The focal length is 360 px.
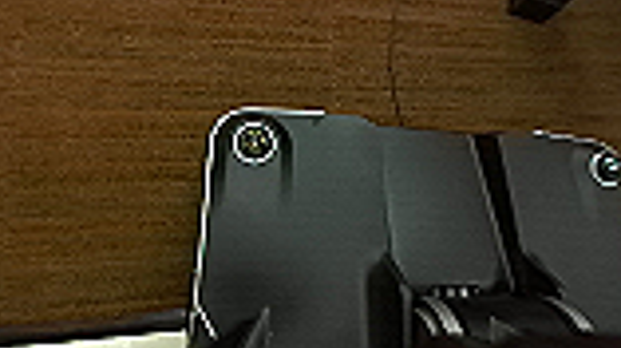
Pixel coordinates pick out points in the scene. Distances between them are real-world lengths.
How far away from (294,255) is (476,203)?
0.284 m

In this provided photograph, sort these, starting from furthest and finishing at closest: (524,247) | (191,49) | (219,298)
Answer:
(191,49) → (524,247) → (219,298)

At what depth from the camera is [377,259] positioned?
437 millimetres

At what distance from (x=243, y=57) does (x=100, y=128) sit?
260mm

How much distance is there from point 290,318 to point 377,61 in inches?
21.12

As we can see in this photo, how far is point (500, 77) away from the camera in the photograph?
0.729m

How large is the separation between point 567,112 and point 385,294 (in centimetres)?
55.5

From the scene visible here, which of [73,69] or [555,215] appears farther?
[73,69]

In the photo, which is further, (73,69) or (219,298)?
(73,69)

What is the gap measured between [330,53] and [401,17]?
0.827 feet

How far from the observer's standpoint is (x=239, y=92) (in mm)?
570

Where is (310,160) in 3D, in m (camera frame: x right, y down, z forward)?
(0.000, -0.018, 0.467)

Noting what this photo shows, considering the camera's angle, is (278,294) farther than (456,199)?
No

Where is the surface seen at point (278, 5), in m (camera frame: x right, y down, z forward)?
(-0.067, -0.356, 0.763)

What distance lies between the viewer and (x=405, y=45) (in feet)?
2.686

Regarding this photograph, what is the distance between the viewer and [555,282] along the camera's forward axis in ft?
1.537

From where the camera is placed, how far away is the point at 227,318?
0.395m

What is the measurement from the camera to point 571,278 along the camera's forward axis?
49.3 cm

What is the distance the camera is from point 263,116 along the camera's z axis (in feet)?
1.565

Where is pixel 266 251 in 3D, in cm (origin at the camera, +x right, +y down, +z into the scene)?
(-5.1, 9.0, 42.3)

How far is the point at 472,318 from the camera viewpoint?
1.135ft

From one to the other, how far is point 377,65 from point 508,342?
0.656 metres

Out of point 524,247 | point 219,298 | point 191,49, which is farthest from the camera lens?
point 191,49
